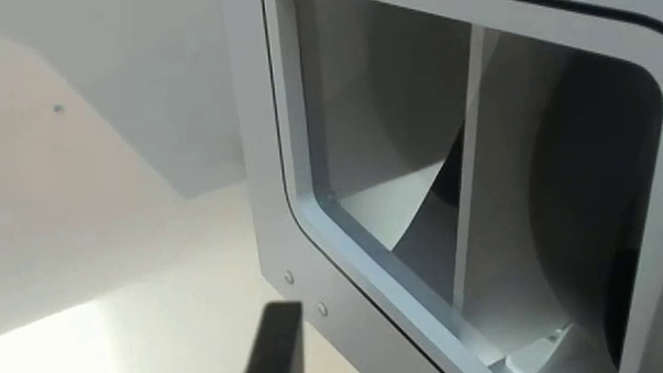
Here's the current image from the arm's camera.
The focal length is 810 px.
[request] What is the range offset of the surface at (x=19, y=111) behind the surface at (x=467, y=317), in cm?
[reply] Looks like 8.3cm.
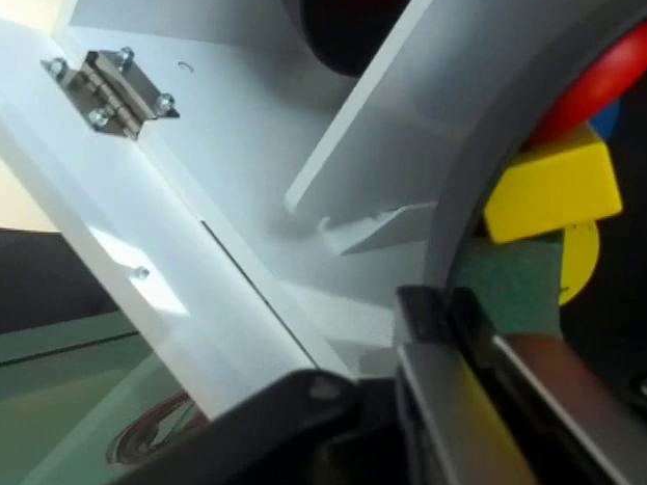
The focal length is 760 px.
[request] What is the range offset of the surface at (x=343, y=99) behind the oven at (x=437, y=99), in cm?
[reply] Looks like 15.3cm.
